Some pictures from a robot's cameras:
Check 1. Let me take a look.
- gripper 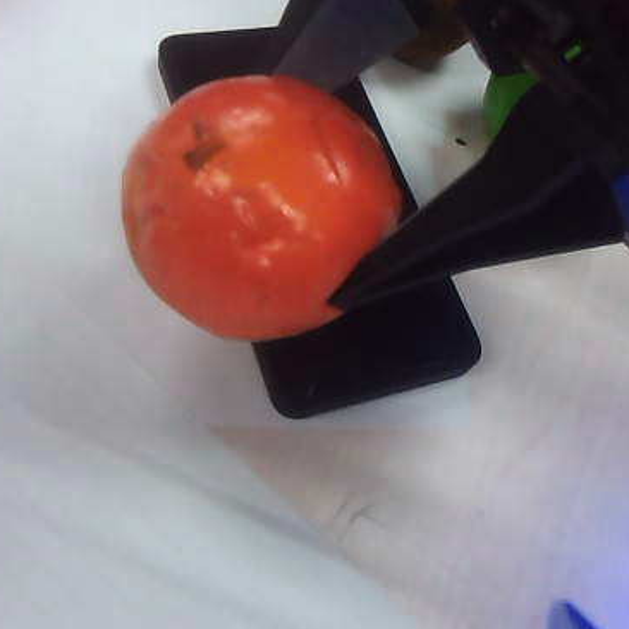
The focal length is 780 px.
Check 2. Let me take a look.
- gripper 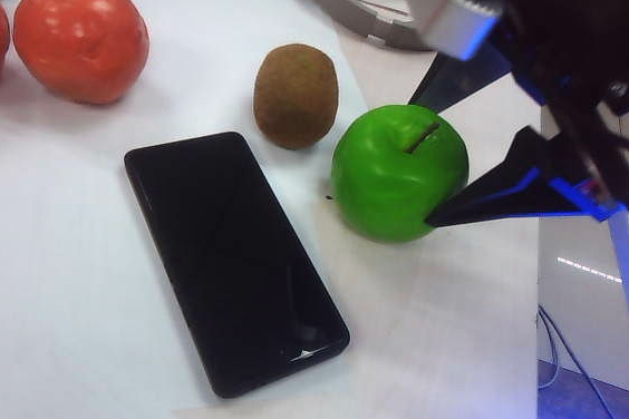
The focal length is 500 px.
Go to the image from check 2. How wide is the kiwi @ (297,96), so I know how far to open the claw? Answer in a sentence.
I'd say 0.056 metres.
